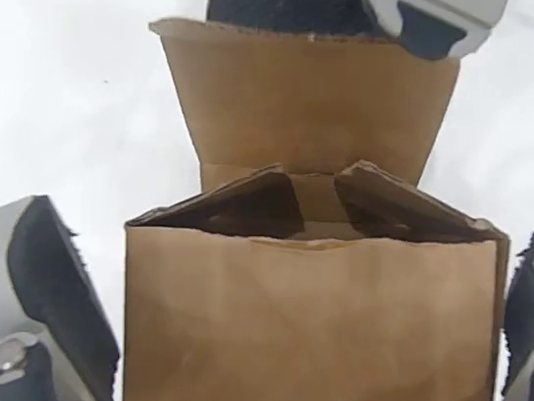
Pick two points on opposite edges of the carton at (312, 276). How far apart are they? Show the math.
True size ≈ 8.3 cm
Edge pixels: (126, 259), (502, 295)
Apparent size = √((502 − 126)² + (295 − 259)²) = 378 px
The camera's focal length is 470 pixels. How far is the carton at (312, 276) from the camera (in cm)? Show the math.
Depth = focal length × true size ÷ apparent size = 470 × 8.3 ÷ 378 = 10.3 cm
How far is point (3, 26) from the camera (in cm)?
23.7
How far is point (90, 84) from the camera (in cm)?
22.7
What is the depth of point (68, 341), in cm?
8.8
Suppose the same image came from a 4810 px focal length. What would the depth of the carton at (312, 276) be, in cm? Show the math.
Depth = focal length × true size ÷ apparent size = 4810 × 8.3 ÷ 378 = 105.6 cm
